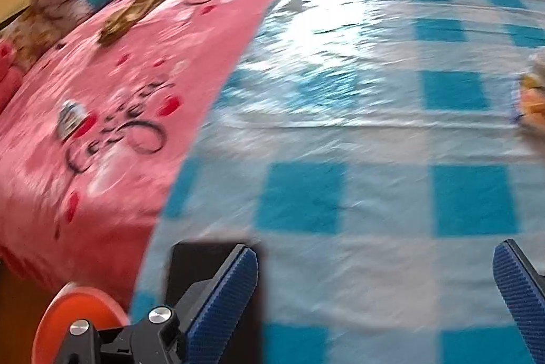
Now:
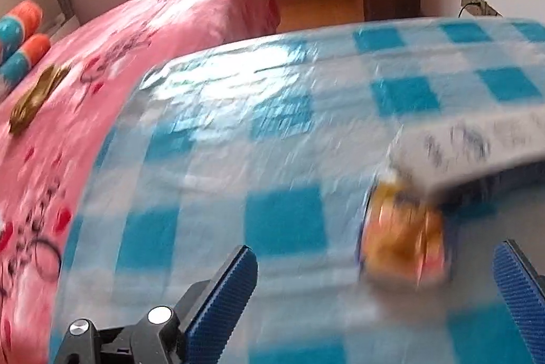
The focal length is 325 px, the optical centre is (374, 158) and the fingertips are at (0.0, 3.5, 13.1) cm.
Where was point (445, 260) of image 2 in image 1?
out of view
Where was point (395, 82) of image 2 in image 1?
[521, 28]
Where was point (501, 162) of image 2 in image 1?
out of view
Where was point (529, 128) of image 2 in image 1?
out of view
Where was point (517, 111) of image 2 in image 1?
out of view
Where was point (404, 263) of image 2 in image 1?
[544, 118]
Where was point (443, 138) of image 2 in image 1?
out of view
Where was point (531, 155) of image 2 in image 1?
out of view
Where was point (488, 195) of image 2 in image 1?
out of view
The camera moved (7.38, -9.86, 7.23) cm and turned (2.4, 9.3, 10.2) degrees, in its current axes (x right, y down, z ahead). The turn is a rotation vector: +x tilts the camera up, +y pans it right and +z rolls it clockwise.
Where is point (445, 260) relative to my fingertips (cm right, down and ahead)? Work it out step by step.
Same point in image 1: out of view, so can't triangulate
Estimated depth ≈ 17.6 cm
Right of the camera ≈ 4.1 cm
Down from the camera ≈ 5.8 cm
Offset = (right, down, depth) - fingertips = (4.1, 5.8, 17.6) - (0.0, 3.5, 13.1) = (4.1, 2.3, 4.5) cm
Between the fingers? no
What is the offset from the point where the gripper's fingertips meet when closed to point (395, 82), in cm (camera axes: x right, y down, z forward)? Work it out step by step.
Same point in image 1: (521, 28)
Lens distortion: too large to triangulate
Estimated depth ≈ 30.9 cm
Right of the camera ≈ 2.0 cm
Down from the camera ≈ -7.4 cm
Offset = (right, down, depth) - fingertips = (2.0, -7.4, 30.9) - (0.0, 3.5, 13.1) = (2.0, -10.9, 17.8) cm
Between the fingers? no
